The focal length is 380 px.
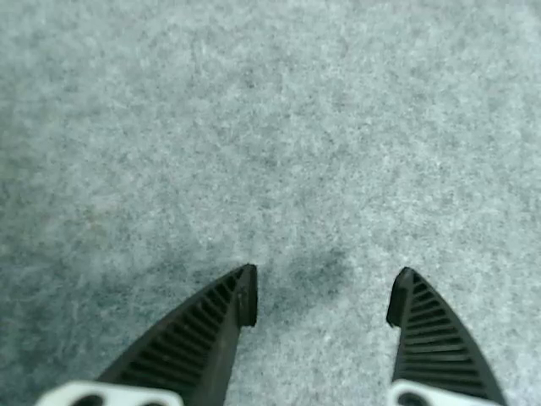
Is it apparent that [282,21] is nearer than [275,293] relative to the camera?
No

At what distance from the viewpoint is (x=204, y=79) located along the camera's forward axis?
154 mm

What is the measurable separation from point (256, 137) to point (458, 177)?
88 millimetres

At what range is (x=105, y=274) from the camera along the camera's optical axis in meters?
0.130

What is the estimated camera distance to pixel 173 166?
5.63 inches

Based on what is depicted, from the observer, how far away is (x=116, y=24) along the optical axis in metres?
0.154

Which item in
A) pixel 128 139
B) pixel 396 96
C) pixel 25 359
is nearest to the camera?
pixel 25 359

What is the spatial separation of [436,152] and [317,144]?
53 millimetres

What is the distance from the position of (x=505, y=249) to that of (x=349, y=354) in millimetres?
80

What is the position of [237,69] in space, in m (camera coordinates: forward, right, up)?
(0.158, -0.017, 0.055)

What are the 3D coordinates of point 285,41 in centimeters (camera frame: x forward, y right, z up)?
(16.6, 0.2, 7.0)

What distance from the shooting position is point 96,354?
4.85 inches

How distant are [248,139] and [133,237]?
0.056 m

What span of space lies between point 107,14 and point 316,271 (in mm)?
132

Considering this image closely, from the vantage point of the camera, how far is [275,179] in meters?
0.148

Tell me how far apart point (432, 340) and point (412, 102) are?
0.373 ft

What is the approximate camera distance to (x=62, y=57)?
146 mm

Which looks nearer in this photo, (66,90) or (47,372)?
(47,372)

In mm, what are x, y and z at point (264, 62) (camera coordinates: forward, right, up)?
(161, -7, 60)

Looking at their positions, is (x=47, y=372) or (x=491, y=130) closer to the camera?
(x=47, y=372)

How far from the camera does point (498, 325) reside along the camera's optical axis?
0.494 ft

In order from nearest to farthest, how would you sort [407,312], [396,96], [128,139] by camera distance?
[407,312] < [128,139] < [396,96]

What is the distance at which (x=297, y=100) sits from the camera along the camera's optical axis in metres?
0.159
